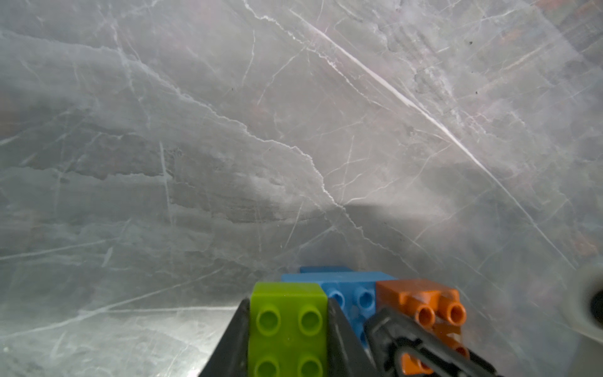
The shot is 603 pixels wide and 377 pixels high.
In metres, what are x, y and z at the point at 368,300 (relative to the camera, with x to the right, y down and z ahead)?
(0.037, 0.049, 0.099)

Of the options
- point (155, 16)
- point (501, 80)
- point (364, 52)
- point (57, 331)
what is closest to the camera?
point (57, 331)

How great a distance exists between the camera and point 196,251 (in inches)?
5.02

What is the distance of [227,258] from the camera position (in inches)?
5.13

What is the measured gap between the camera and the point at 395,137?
16.4 centimetres

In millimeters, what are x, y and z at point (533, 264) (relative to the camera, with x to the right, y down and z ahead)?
(201, 58, 175)

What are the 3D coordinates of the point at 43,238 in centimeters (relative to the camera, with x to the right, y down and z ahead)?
(-13.5, 2.5, 11.4)

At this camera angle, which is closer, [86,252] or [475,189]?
[86,252]

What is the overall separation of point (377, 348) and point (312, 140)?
0.12m

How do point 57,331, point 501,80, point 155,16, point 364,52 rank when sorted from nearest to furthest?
point 57,331 → point 155,16 → point 364,52 → point 501,80

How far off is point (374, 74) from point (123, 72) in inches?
6.91

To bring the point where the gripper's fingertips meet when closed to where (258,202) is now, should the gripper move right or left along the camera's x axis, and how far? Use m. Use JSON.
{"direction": "left", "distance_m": 0.021}

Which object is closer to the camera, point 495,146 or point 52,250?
point 52,250

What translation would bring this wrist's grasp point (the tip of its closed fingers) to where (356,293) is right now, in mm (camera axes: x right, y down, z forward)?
(30, -5, 3)

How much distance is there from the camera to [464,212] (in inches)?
6.62

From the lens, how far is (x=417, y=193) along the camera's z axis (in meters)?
0.16

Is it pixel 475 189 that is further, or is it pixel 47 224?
pixel 475 189

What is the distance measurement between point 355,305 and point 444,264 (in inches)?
4.19

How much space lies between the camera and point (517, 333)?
16.3 centimetres

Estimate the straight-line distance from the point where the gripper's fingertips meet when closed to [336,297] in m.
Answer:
0.02

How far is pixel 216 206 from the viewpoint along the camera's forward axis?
0.13m

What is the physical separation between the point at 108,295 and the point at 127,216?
41 mm

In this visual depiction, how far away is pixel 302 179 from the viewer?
14.5cm

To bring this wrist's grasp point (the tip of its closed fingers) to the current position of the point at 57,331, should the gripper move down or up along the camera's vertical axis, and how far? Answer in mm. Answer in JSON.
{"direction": "down", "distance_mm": 19}

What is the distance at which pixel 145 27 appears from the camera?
13.8 centimetres

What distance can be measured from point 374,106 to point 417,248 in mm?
106

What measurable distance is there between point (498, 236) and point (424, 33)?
172 millimetres
